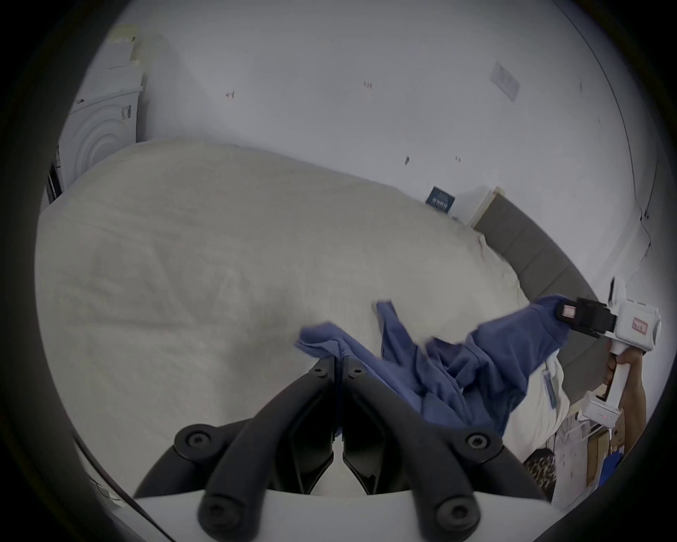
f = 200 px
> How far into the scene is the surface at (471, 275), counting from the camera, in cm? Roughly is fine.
~58 cm
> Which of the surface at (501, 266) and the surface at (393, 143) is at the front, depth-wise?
the surface at (501, 266)
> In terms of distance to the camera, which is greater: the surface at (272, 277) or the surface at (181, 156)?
the surface at (181, 156)
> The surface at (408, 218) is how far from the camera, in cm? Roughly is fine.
~72 cm
